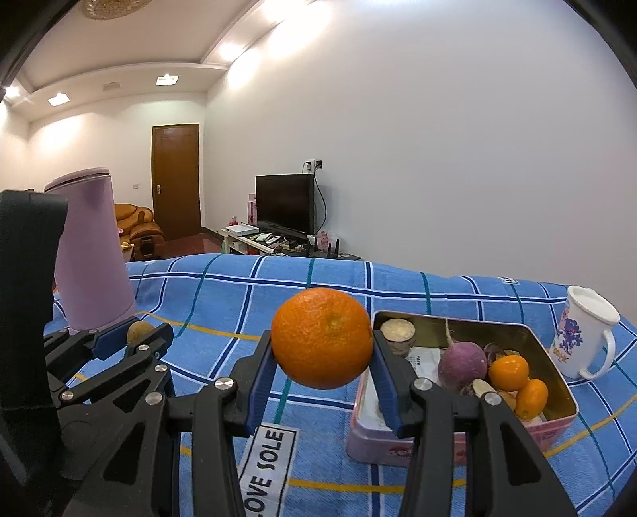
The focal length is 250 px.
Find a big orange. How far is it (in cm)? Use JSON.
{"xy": [321, 331], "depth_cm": 9.6}
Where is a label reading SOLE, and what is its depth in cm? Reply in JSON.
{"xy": [268, 456], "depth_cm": 14.0}
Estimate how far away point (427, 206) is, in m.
1.22
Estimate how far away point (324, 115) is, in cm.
157.2
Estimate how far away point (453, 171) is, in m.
1.05
